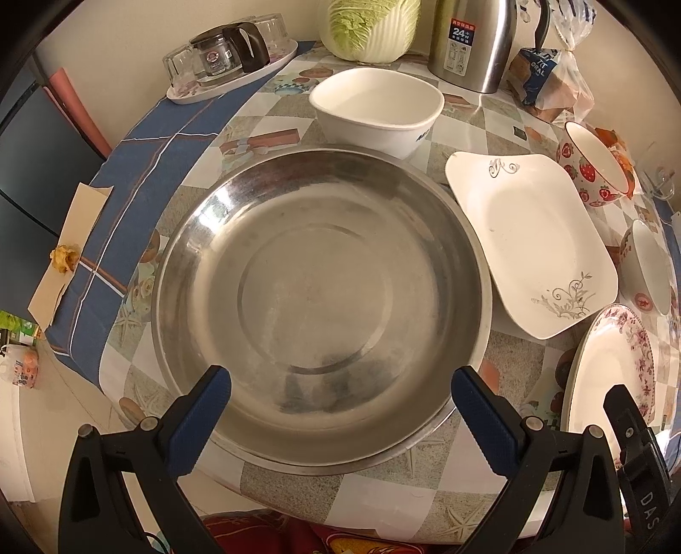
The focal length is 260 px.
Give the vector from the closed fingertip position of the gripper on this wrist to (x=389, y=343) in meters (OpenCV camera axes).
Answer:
(0.034, -0.001, 0.040)

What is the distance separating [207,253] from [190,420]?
159mm

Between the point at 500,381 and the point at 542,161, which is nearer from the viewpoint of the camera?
the point at 500,381

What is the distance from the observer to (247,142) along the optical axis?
0.799ft

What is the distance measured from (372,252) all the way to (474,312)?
0.086 m

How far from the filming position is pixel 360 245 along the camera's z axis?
0.640 ft

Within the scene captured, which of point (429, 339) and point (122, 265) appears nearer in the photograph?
point (429, 339)

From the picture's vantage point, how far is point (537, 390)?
150mm

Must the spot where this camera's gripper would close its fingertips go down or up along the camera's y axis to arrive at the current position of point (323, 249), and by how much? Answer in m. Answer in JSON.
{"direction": "up", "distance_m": 0.067}

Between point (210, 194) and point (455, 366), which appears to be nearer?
point (455, 366)

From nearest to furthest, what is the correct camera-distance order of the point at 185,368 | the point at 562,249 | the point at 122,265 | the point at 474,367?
the point at 474,367, the point at 185,368, the point at 562,249, the point at 122,265

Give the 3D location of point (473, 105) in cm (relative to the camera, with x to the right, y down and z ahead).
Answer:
(18.3, -25.6, 25.4)

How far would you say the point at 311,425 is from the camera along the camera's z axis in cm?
15.3

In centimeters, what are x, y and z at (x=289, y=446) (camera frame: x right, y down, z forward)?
(-3.0, 9.3, 13.7)

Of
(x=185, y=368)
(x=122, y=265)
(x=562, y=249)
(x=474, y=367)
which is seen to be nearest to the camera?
(x=474, y=367)

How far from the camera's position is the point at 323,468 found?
120 mm

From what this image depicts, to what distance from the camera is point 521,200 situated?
0.640ft

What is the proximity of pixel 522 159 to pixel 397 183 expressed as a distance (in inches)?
5.87

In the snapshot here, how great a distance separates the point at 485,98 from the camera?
0.869 feet

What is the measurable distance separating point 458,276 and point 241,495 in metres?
0.219

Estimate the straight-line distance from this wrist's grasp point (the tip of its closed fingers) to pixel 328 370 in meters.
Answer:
0.040

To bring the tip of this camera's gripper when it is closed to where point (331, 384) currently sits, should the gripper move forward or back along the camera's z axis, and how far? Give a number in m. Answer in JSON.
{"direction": "forward", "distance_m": 0.033}

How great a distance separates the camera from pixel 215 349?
17.4 centimetres

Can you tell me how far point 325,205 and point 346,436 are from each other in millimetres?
174

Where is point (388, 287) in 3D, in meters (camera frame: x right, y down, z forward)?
(0.035, -0.003, 0.183)

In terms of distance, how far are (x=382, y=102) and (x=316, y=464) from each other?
0.318 m

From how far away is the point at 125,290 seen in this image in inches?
7.78
